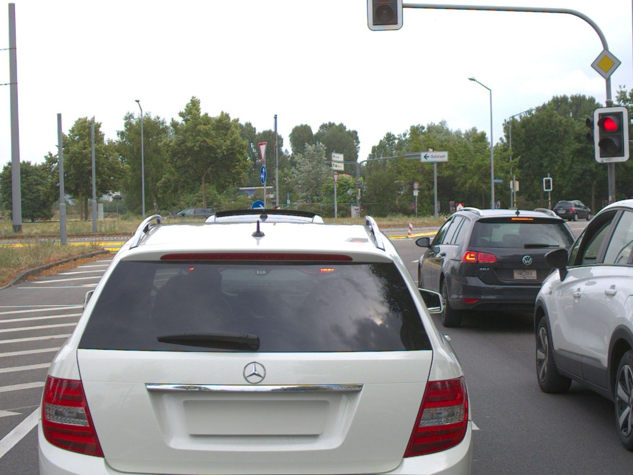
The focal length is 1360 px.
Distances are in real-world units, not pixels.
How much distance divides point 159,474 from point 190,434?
205 mm

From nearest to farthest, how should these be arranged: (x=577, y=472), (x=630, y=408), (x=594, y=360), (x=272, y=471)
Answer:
(x=272, y=471)
(x=577, y=472)
(x=630, y=408)
(x=594, y=360)

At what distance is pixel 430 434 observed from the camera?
487 centimetres

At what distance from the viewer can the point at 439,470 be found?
191 inches

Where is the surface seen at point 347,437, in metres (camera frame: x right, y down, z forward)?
(0.11, 0.71, 4.83)

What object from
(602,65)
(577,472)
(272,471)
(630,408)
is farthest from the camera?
(602,65)

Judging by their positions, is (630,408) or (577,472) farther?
(630,408)

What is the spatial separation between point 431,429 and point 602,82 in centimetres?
2036

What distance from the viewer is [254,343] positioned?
191 inches

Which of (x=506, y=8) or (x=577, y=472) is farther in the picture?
(x=506, y=8)

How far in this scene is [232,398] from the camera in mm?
4832

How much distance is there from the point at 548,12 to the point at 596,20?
33.8 inches

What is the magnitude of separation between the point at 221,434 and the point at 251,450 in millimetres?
121

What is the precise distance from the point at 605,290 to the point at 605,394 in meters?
0.73

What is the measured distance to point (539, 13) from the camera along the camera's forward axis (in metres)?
24.7

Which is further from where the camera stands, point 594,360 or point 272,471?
point 594,360

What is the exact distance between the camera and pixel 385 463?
481 centimetres

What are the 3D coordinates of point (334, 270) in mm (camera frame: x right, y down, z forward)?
(67, 122, 5142)

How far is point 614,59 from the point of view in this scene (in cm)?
2454

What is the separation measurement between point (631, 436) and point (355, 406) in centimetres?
413

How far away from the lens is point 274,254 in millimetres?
5179

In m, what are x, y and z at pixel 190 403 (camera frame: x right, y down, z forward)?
(-0.44, 0.58, 4.80)

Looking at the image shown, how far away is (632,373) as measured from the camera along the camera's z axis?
859 cm
